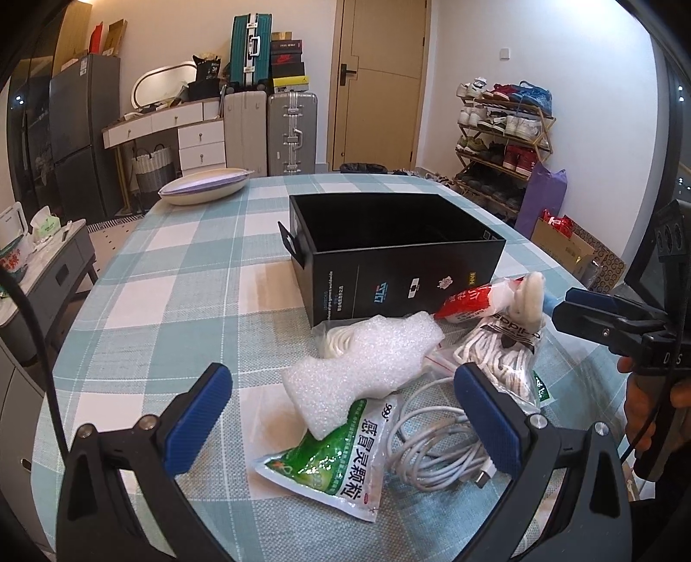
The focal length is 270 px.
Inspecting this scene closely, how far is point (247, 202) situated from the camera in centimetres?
42.9

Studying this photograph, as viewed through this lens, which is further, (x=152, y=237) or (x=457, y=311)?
(x=152, y=237)

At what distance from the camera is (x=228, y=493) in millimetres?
102

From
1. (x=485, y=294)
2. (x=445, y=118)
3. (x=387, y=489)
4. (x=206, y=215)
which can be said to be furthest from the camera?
(x=445, y=118)

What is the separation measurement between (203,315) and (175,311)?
31mm

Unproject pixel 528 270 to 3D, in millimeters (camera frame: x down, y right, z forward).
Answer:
(-25, 270, 320)

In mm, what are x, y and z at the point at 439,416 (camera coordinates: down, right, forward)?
(86, 63, 153)

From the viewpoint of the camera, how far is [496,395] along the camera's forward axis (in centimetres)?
7.7

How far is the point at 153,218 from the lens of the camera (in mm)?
375

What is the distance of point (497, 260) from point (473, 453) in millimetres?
176

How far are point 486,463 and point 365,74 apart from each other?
2.624 meters

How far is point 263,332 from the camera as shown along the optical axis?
203 millimetres

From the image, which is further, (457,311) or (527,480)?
(457,311)

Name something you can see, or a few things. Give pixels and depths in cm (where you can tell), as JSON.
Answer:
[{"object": "coiled white cable", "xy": [436, 441]}, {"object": "red-and-white packet", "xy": [471, 298], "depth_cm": 18.8}, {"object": "green medicine sachet", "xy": [337, 458], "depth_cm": 11.8}, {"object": "bagged white textile", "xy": [501, 355], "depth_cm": 14.5}, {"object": "table", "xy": [182, 276], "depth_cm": 25.2}, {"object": "shallow white dish", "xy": [201, 185]}]

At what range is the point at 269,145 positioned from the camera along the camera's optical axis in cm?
162.3

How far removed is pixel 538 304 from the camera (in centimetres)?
14.9

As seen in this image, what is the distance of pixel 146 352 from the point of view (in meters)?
0.168

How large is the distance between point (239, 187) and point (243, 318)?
346 millimetres
